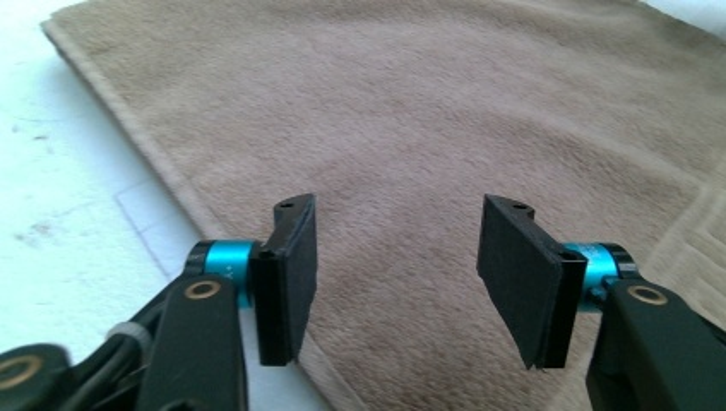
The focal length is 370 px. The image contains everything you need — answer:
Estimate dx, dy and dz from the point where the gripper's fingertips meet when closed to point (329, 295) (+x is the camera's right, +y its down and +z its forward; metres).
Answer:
(-0.022, 0.025, 0.022)

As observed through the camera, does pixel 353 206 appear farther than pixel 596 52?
No

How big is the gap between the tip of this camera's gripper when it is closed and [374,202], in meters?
0.05

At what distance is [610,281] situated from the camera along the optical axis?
0.240 ft

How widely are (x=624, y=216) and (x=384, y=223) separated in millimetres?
113

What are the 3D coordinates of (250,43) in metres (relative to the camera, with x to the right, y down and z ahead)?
(-0.063, -0.091, 0.208)

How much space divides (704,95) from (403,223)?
0.23 metres

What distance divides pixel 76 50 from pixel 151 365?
0.20 m

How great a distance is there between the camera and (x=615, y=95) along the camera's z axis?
229 mm

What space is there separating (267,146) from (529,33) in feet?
0.67

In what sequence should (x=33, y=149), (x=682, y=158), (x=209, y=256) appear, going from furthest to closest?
(x=682, y=158) → (x=33, y=149) → (x=209, y=256)

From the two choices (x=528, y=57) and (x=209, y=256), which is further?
(x=528, y=57)

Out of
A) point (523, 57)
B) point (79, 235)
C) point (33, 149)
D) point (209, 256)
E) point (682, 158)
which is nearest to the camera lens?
point (209, 256)

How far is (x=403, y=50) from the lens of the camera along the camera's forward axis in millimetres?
228

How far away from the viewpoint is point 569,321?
0.233 feet

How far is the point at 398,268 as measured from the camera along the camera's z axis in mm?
145

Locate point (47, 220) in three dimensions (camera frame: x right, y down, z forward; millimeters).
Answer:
(-123, 6, 143)

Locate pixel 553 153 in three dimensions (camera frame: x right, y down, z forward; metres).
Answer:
(0.099, -0.027, 0.192)

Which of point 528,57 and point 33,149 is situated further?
point 528,57

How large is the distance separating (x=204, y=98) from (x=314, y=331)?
0.423 ft

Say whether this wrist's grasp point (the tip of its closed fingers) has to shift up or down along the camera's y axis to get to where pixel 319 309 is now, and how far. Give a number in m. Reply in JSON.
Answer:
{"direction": "down", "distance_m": 0.029}

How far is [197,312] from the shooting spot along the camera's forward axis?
0.201 feet

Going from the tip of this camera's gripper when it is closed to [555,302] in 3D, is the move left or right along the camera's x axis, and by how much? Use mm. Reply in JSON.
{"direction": "right", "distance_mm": 27}

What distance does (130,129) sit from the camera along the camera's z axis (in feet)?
0.55

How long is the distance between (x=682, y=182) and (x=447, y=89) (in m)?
0.13

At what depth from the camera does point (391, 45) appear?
229 millimetres

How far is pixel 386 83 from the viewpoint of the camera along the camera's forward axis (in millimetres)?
213
